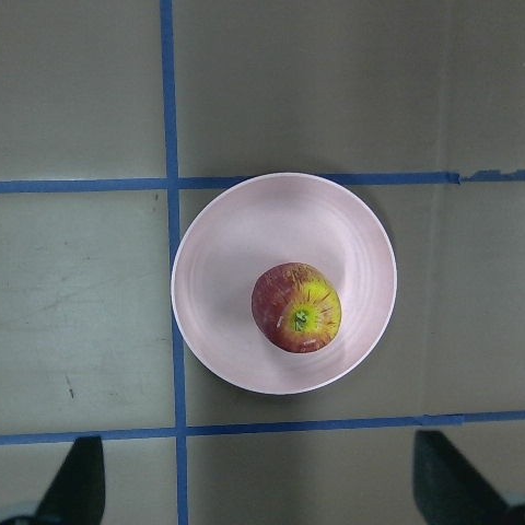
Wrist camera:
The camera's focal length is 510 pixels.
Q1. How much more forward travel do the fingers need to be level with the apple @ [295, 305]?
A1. Around 24.4 cm

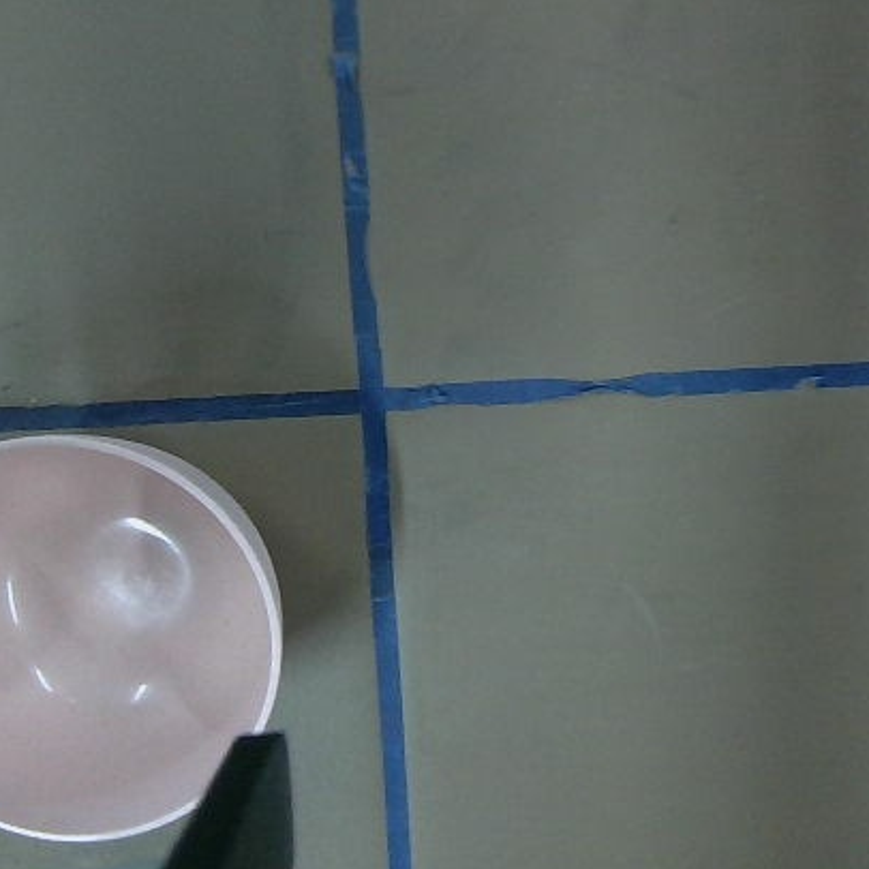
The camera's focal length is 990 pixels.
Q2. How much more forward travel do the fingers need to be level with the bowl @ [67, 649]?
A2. Around 24.8 cm

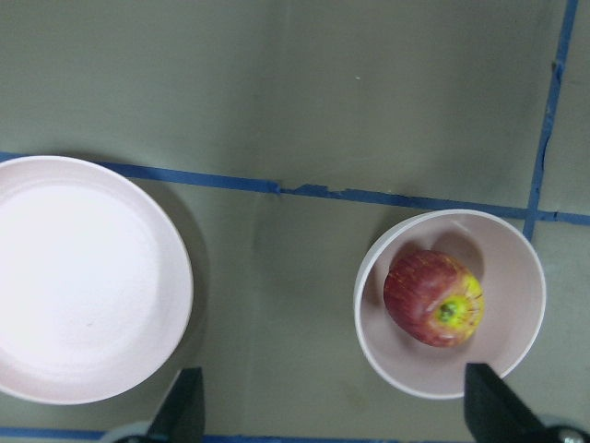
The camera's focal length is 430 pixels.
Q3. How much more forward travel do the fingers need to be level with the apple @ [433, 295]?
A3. Around 16.6 cm

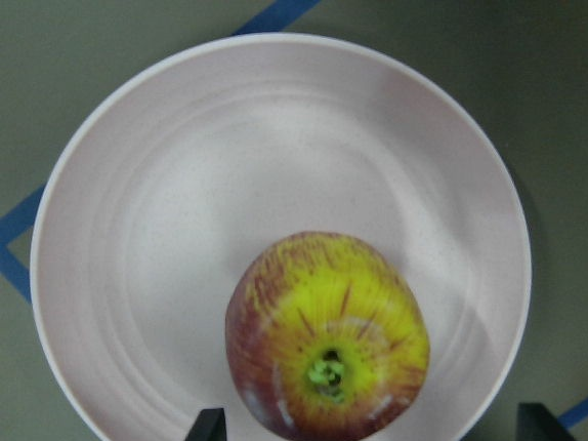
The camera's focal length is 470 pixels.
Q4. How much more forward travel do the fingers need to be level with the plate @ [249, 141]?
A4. Around 4.6 cm

